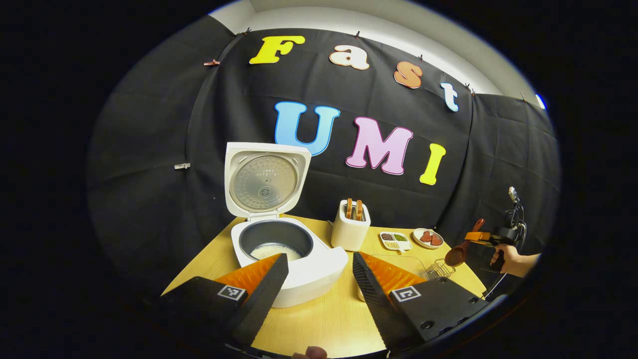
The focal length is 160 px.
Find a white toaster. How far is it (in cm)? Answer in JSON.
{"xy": [350, 232], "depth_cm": 54.3}
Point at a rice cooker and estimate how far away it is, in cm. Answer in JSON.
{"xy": [292, 255], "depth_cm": 44.2}
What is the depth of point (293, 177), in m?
0.461
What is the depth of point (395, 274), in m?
0.089
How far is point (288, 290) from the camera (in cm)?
22.0
